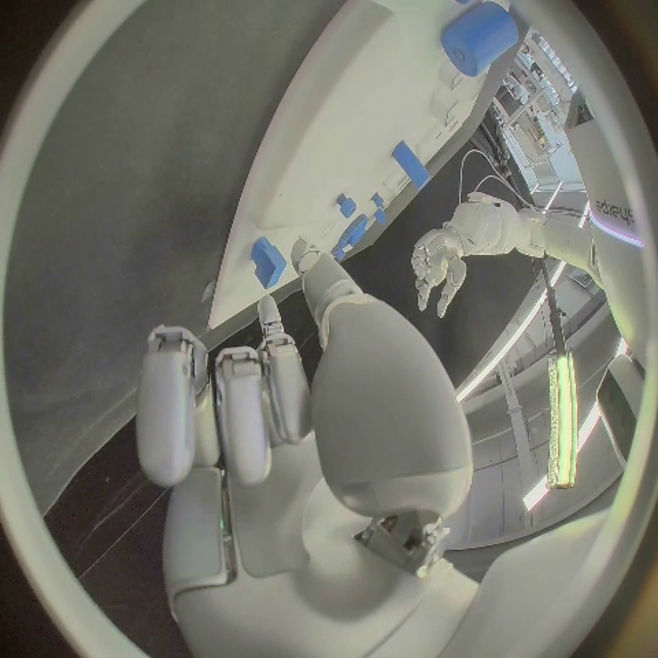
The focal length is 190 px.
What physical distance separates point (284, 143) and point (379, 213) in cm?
31.2

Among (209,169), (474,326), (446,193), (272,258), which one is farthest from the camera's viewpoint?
(474,326)

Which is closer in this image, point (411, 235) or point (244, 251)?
point (244, 251)

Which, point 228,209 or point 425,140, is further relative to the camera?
point 425,140

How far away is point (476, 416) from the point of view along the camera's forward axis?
2.00 metres

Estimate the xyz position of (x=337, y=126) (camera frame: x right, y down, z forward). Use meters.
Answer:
(0.007, -0.078, 0.068)

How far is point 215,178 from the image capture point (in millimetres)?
63

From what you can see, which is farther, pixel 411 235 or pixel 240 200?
pixel 411 235

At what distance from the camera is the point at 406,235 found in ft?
2.62

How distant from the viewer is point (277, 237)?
137 mm

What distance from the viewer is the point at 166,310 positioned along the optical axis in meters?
0.10

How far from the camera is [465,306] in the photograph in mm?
992

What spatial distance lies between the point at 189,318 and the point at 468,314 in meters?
1.40

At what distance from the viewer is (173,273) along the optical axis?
0.268 ft

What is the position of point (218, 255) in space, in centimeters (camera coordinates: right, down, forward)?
(-6.9, -3.9, 10.7)

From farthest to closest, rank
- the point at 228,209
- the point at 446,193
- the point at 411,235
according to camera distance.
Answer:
the point at 411,235
the point at 446,193
the point at 228,209

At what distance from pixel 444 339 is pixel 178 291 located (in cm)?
138.1

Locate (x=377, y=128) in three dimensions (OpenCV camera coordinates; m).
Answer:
(0.034, -0.101, 0.087)

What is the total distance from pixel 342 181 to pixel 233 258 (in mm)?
90

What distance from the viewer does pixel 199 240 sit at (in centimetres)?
8.3

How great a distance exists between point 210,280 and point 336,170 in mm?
107

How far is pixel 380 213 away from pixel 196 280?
335 mm

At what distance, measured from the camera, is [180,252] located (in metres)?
0.08
